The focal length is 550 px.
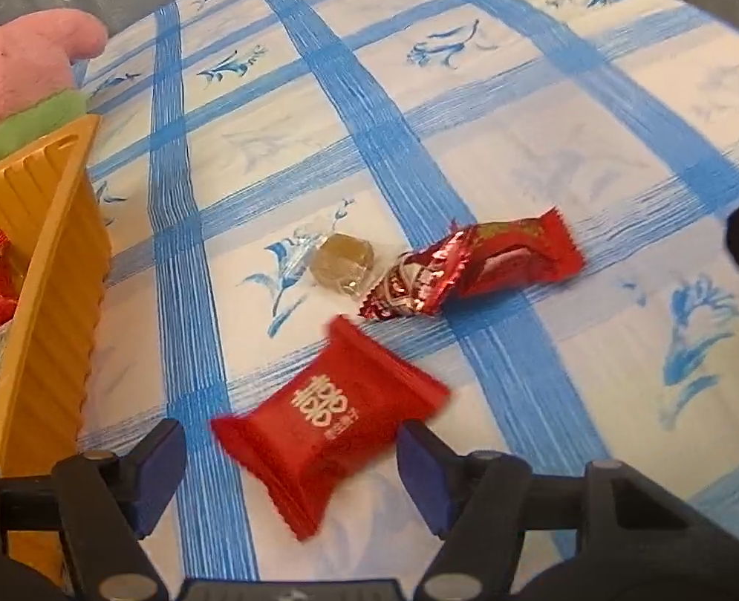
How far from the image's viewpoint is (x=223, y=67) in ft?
1.246

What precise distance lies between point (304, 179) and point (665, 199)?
0.168 metres

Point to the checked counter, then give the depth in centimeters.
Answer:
[567, 137], 23.3 centimeters

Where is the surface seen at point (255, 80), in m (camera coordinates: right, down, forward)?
(-0.073, -0.148, 0.347)

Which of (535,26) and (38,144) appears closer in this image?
(38,144)

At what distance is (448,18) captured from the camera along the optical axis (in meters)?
0.323

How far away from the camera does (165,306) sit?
24.4 cm

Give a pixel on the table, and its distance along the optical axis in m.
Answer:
(567,70), 0.260 m

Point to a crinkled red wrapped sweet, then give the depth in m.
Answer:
(470,269), 0.185 m

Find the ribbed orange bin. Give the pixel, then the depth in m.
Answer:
(62, 301), 0.207 m

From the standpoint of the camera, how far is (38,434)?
0.173 m

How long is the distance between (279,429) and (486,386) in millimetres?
68

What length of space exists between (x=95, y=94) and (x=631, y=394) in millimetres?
493

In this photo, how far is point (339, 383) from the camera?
0.167 m

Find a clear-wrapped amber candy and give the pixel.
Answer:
[342, 260]

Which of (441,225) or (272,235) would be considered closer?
(441,225)

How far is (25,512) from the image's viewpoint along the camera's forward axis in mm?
77

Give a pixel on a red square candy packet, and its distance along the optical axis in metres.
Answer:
[333, 423], 0.159 metres

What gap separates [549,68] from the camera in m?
0.265

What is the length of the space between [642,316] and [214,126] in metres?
0.268

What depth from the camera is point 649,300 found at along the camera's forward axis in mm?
176

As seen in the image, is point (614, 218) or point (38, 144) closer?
point (614, 218)

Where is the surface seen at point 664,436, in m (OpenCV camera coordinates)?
(0.091, 0.041, 0.149)
